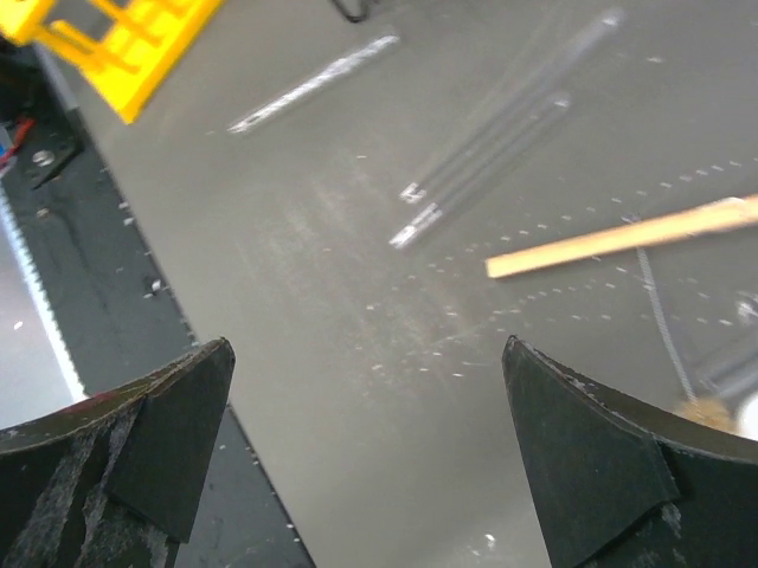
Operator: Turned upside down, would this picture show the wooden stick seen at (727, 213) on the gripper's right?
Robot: no
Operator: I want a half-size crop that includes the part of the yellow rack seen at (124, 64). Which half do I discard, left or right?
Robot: right
